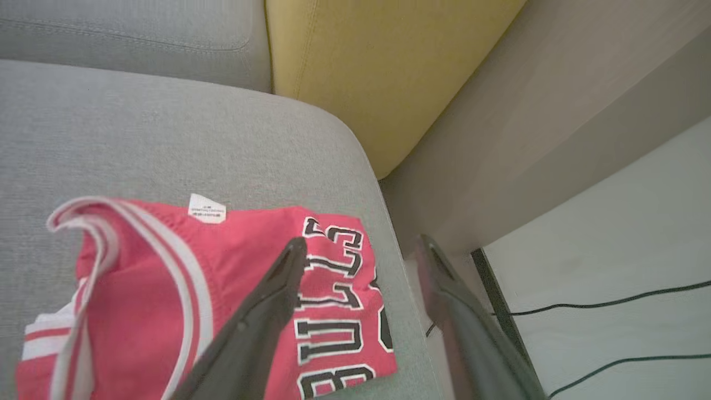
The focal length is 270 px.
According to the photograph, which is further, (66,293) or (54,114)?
(54,114)

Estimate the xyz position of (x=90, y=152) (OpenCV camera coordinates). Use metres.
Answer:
(-0.214, -0.057, 0.213)

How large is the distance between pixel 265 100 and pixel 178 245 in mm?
250

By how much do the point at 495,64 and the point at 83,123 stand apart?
514 millimetres

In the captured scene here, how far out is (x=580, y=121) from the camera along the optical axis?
0.329m

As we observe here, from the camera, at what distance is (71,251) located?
0.173m

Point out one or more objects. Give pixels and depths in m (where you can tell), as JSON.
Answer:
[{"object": "small white label", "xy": [208, 209]}, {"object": "grey sofa cushion", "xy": [167, 128], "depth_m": 0.257}, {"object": "red jersey", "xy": [234, 250], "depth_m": 0.175}]

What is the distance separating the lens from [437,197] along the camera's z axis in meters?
0.574

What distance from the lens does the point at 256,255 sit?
0.602ft

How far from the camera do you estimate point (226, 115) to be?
298 millimetres

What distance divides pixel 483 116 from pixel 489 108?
0.61 inches

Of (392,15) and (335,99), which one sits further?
(335,99)

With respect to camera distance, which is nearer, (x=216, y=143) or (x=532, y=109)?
(x=216, y=143)

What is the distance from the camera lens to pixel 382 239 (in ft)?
1.002

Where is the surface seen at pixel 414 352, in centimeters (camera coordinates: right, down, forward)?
(5.2, 11.6, 24.4)

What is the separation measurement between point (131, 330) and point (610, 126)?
0.514 meters

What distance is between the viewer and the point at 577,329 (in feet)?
1.872

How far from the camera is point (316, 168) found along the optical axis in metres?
0.311
